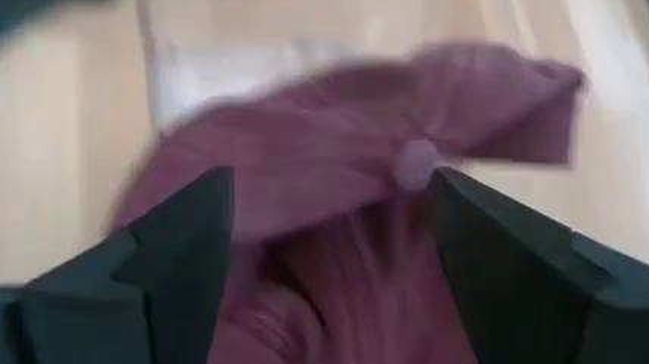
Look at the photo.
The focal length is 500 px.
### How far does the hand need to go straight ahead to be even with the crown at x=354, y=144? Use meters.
The crown at x=354, y=144: 0.056 m.

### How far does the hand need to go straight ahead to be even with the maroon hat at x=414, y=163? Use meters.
The maroon hat at x=414, y=163: 0.047 m.

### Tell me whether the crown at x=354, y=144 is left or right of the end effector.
The crown at x=354, y=144? right.

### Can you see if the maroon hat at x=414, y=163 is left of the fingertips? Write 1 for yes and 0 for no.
0

